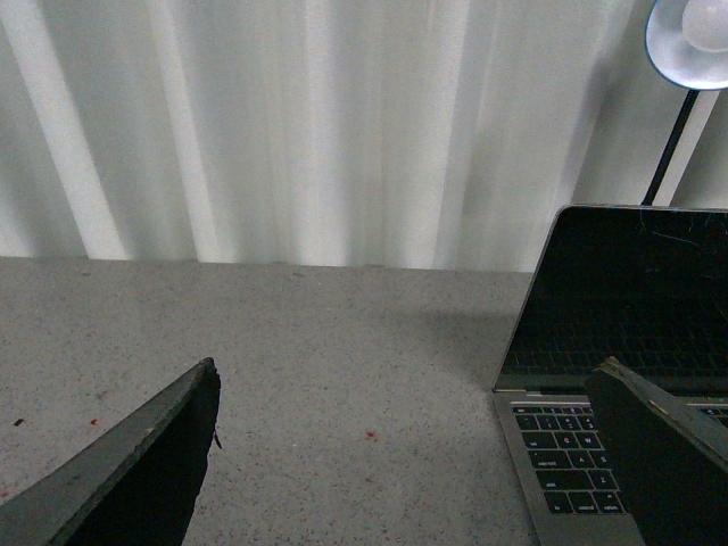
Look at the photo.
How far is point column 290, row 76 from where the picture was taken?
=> 19.6 inches
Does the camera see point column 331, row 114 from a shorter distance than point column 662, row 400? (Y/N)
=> N
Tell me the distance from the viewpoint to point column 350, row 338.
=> 19.5 inches
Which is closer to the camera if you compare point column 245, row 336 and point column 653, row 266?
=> Point column 653, row 266
